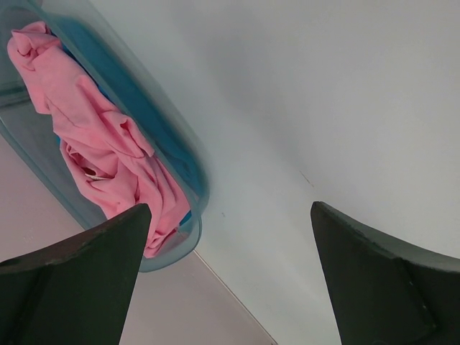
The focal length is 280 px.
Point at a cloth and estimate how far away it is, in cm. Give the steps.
Position in the image: (104, 146)
Opposite edges: (19, 30), (164, 239)
Size in pixels = √((164 - 19)² + (239 - 30)²) = 254 px
Physical size ≈ 30.0 cm
Depth = focal length · physical size / size in pixels = 280 · 30.0 / 254 = 33.1 cm
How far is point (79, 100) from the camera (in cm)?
29.9
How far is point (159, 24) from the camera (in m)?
0.30
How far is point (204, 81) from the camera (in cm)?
31.3
